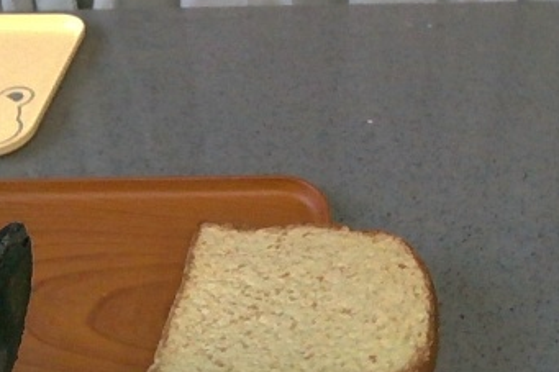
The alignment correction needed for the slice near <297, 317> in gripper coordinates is 0.018 meters right and 0.207 meters down.
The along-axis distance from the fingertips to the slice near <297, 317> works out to 0.168 meters.
